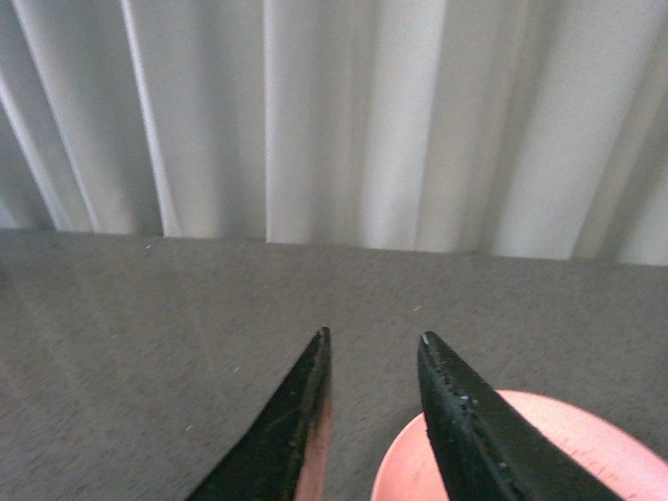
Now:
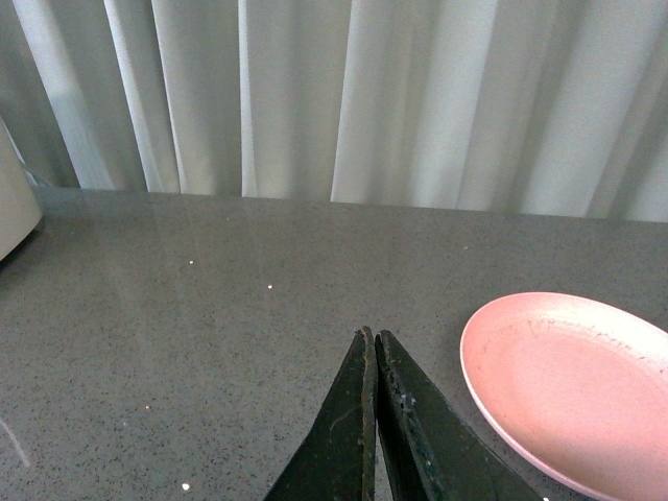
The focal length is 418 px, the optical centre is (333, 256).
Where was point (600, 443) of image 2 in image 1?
out of view
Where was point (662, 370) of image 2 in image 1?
out of view
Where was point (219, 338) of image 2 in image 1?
[65, 459]
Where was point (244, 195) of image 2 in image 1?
[167, 235]
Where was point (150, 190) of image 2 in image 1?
[59, 229]
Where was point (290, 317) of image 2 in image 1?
[170, 421]
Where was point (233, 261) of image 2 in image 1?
[125, 330]
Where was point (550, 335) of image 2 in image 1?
hidden
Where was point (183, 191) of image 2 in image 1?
[96, 231]
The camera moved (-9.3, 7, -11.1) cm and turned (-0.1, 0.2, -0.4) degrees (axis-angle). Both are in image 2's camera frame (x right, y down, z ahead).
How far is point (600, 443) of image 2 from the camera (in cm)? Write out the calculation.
Same point in image 1: out of view, so can't triangulate
Depth by eye ≈ 32.9 cm
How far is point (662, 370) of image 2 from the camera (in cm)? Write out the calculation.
Same point in image 1: out of view, so can't triangulate
Depth by eye ≈ 38.9 cm
